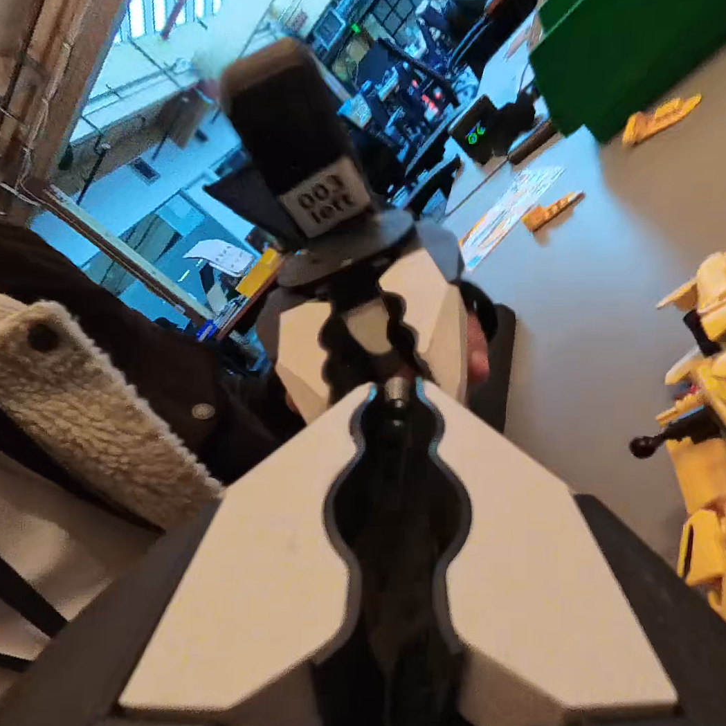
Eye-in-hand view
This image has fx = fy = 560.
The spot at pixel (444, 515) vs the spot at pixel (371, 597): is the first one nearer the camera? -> Yep
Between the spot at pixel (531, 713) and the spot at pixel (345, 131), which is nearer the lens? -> Of the spot at pixel (345, 131) and the spot at pixel (531, 713), the shallower in depth is the spot at pixel (531, 713).
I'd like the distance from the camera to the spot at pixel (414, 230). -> From where the picture was taken, the spot at pixel (414, 230) is about 0.270 meters away.
